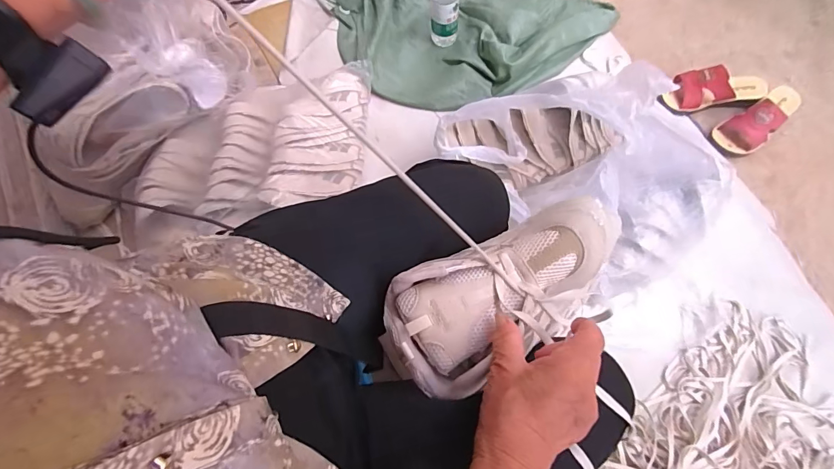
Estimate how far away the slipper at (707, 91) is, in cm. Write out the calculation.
Edges: (658, 100), (764, 80)
Physical span parallel to the image plane ≈ 23.9 cm
Span in the image = √((764 - 658)² + (100 - 80)²) = 108 px
Focal length ≈ 420 px
Distance = focal length × physical span / span in the image = 420 × 23.9 / 108 = 92.9 cm
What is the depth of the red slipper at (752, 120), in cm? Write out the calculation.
Edges: (720, 148), (800, 96)
Physical span parallel to the image plane ≈ 20.7 cm
Span in the image = √((800 - 720)² + (148 - 96)²) = 95 px
Distance = focal length × physical span / span in the image = 420 × 20.7 / 95 = 91.5 cm
